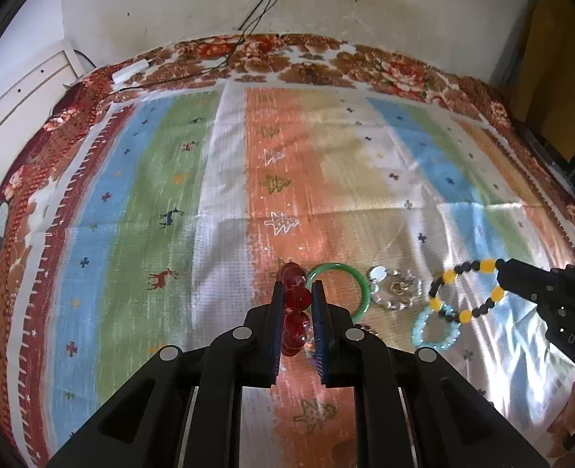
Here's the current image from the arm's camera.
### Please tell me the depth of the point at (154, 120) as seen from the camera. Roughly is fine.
Its depth is about 41 cm.

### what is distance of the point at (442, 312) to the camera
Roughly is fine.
23 cm from the camera.

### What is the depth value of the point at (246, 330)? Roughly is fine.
Roughly 8 cm from the viewpoint.

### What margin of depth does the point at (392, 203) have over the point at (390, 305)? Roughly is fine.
That's about 8 cm.

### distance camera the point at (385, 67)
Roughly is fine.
About 63 cm from the camera.

